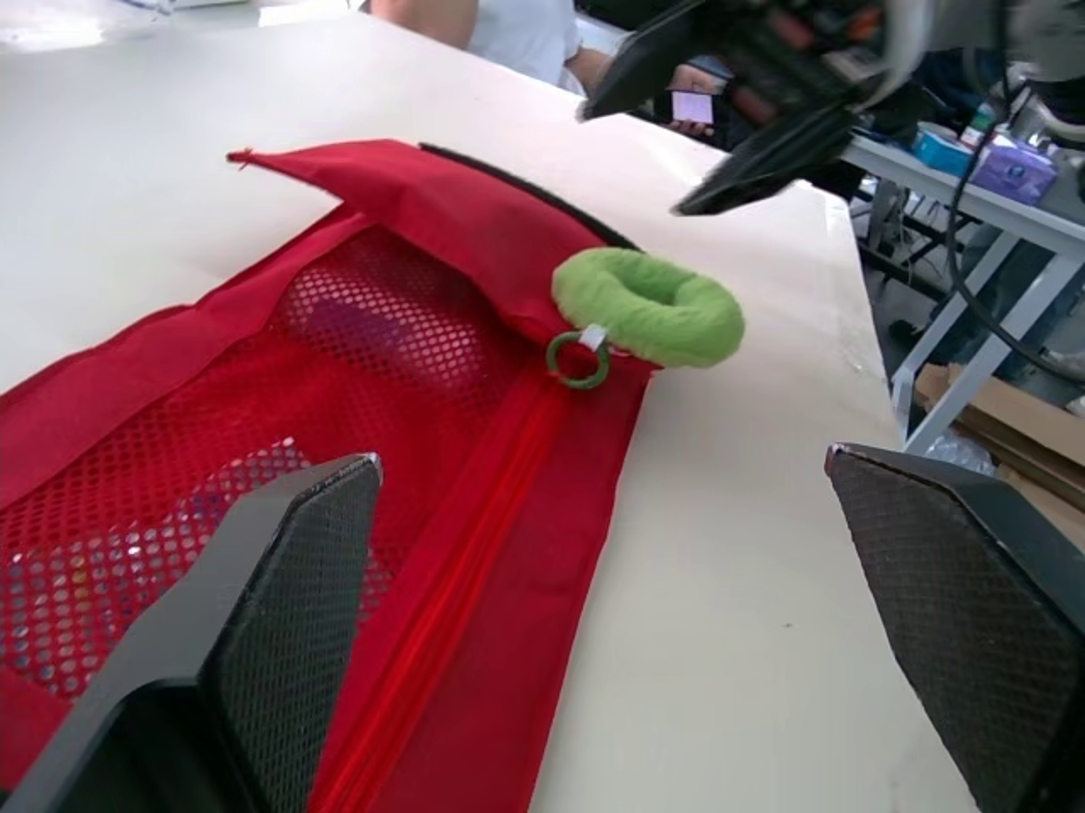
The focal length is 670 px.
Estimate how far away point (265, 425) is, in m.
0.207
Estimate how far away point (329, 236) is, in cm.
27.8
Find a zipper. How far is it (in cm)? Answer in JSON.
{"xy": [394, 718], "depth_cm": 15.6}
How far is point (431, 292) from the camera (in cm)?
26.1
